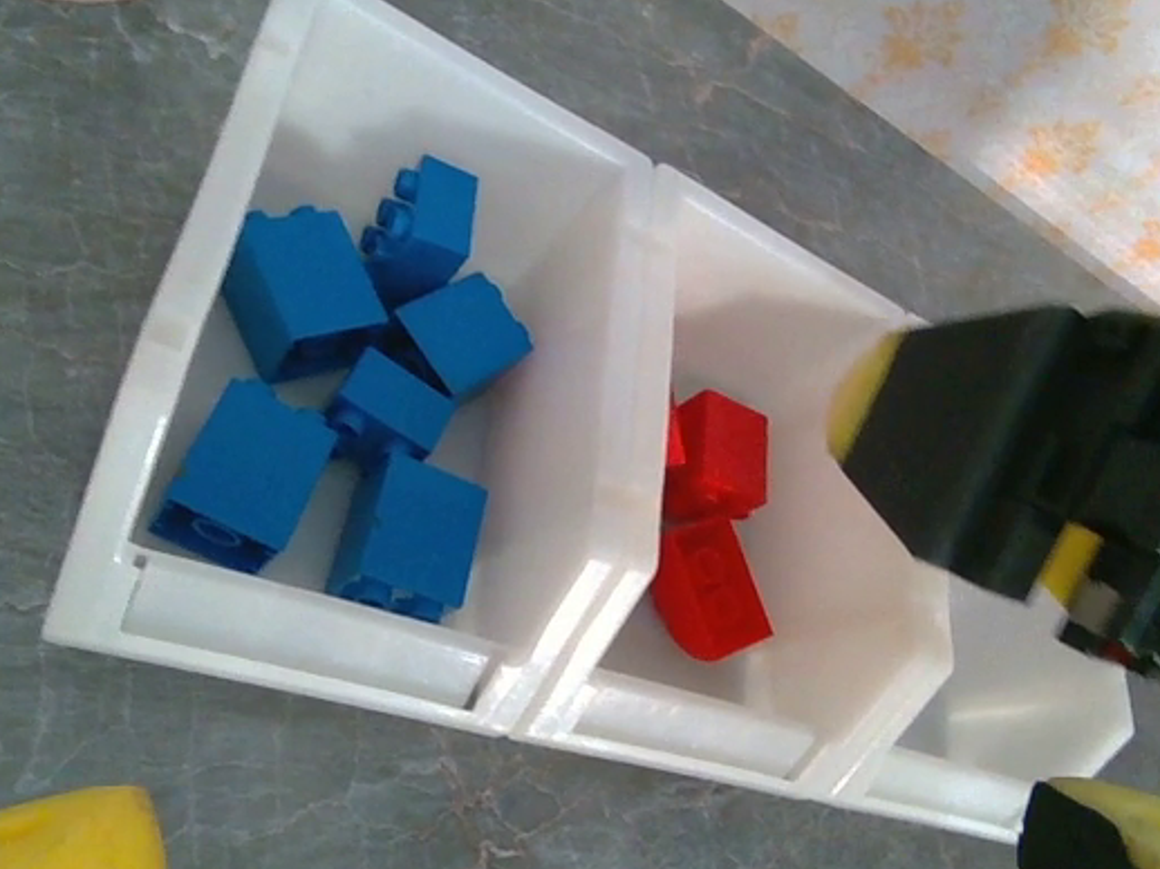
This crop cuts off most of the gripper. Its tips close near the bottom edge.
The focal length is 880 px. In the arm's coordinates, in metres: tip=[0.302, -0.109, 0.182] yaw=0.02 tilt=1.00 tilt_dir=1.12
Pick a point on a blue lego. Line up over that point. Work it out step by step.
Blue lego: at (238, 493)
Going straight down, the gripper lands at: (208, 855)
Gap right in the image: about -0.013 m, ignoring height (the point only appears right of the landing spot because of the viewpoint)
Gap up in the image: about 0.084 m
Image right, in the arm's axes = (cos(yaw), sin(yaw)) = (cos(0.02), sin(0.02)) = (1.000, 0.020)
Image up, in the arm's axes = (-sin(yaw), cos(yaw)) = (-0.020, 1.000)
Move = gap right * image right + gap up * image up = -0.013 * (1.000, 0.020) + 0.084 * (-0.020, 1.000) = (-0.015, 0.084) m
Goal = tip + move = (0.302, -0.109) + (-0.015, 0.084) = (0.287, -0.025) m
Length of the move = sqrt((-0.015)^2 + 0.084^2) = 0.085 m
Lined up before moving (within 0.02 m)? 0.085 >= 0.02, so no
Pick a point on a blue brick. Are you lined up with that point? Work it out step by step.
Blue brick: at (413, 522)
Going straight down, the gripper lands at: (208, 855)
Gap right in the image: about 0.035 m
Gap up in the image: about 0.086 m
Image right, in the arm's axes = (cos(yaw), sin(yaw)) = (cos(0.02), sin(0.02)) = (1.000, 0.020)
Image up, in the arm's axes = (-sin(yaw), cos(yaw)) = (-0.020, 1.000)
Move = gap right * image right + gap up * image up = 0.035 * (1.000, 0.020) + 0.086 * (-0.020, 1.000) = (0.033, 0.087) m
Goal = tip + move = (0.302, -0.109) + (0.033, 0.087) = (0.335, -0.022) m
Length of the move = sqrt(0.033^2 + 0.087^2) = 0.093 m
Lined up (within 0.02 m)? 0.093 >= 0.02, so no
